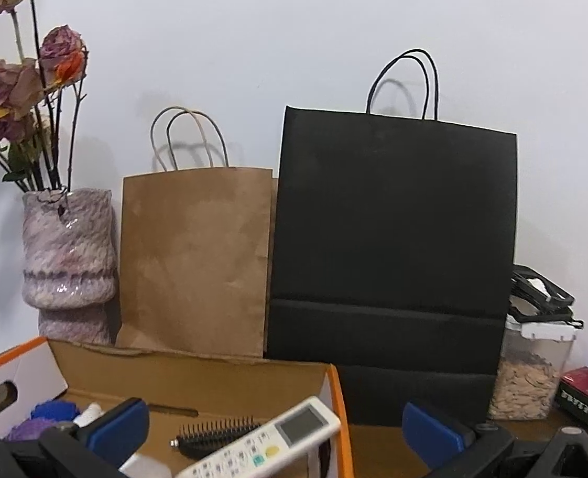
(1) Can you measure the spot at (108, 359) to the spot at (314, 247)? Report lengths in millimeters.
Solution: 250
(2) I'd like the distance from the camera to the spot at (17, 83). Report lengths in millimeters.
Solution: 316
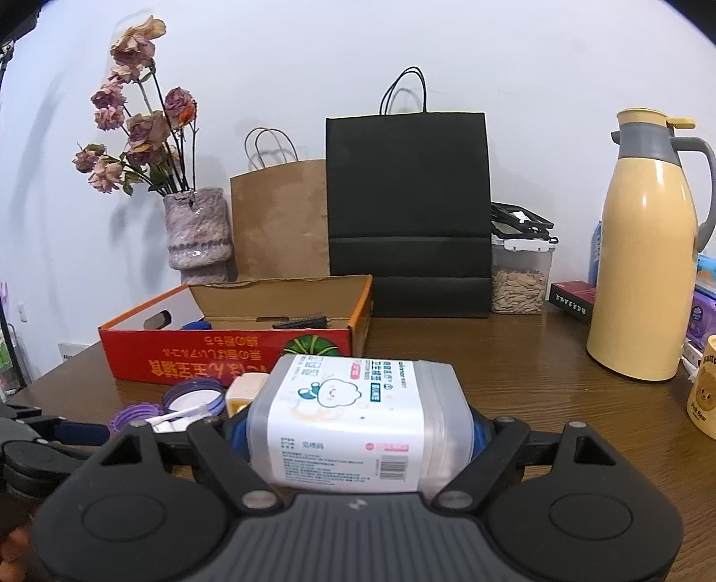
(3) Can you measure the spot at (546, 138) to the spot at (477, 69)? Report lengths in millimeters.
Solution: 183
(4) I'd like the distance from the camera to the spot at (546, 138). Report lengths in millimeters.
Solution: 480
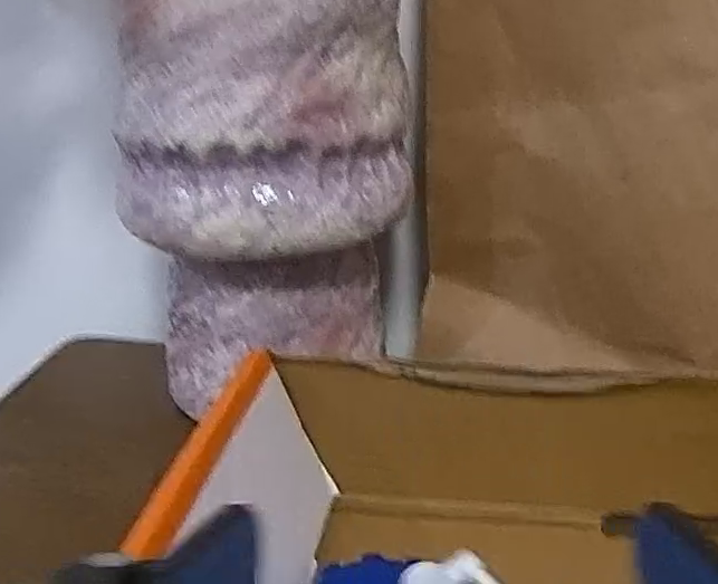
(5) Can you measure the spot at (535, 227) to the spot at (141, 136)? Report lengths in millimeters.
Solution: 174
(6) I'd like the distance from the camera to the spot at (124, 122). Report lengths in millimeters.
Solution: 333
